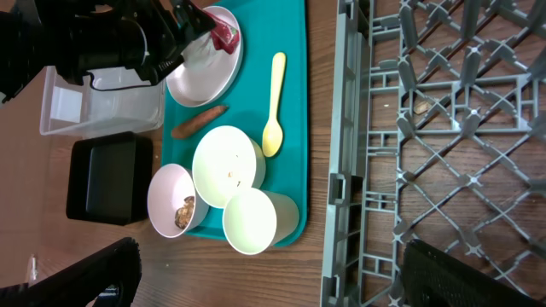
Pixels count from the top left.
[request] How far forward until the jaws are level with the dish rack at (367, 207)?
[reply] approx. 7.6 in
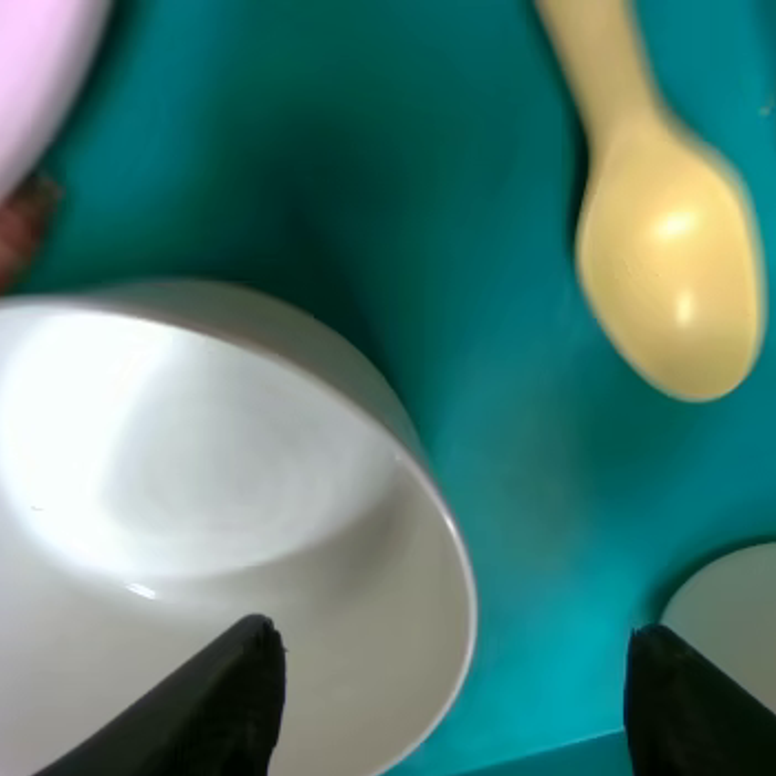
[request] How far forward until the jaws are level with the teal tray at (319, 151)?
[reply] approx. 2.8 in
